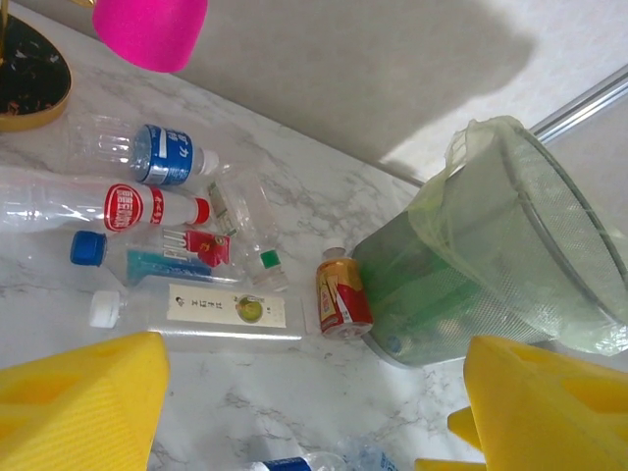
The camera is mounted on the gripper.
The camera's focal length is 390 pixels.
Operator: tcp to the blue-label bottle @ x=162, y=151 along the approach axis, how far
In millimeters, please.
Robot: 323 millimeters.
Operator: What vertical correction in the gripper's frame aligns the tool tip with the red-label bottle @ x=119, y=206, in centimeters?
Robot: Down: 7.9 centimeters.
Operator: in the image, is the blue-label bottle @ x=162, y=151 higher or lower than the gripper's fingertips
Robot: Higher.
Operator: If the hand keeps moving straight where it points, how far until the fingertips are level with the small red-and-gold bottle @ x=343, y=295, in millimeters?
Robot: 312 millimeters.
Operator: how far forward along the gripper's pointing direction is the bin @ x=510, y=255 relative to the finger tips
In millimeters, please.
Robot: 250 millimeters.
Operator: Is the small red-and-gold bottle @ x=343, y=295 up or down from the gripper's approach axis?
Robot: Down.
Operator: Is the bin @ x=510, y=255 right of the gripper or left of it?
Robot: Right.
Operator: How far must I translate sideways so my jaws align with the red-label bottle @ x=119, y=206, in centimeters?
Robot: Left: 18.4 centimeters.
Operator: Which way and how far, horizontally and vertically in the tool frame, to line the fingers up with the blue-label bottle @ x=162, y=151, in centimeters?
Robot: Left: 16.5 centimeters and down: 5.1 centimeters.
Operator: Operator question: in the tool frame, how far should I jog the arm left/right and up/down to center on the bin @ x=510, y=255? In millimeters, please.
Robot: Right: 188 millimeters and down: 130 millimeters.
